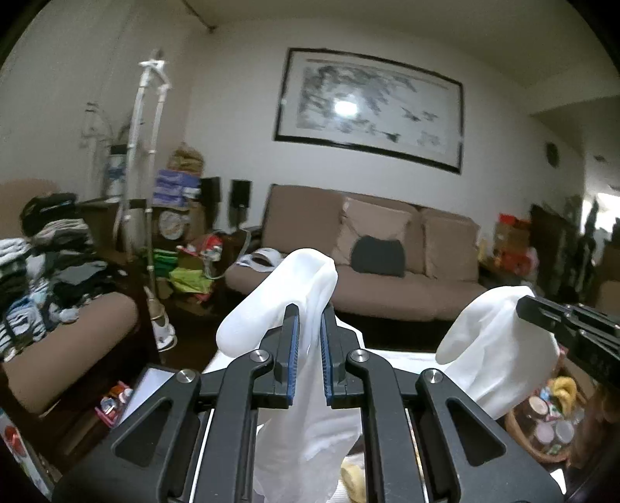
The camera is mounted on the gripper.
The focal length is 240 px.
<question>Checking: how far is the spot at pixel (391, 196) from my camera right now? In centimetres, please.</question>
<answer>191.4</answer>
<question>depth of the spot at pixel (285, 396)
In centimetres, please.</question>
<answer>6.3</answer>
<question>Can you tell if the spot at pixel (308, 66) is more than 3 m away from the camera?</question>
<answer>No.</answer>
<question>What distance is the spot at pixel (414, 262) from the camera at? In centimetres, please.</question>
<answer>169.5</answer>
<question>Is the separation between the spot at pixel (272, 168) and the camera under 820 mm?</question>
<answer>No.</answer>
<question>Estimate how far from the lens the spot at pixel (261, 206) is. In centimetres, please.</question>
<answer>201.0</answer>
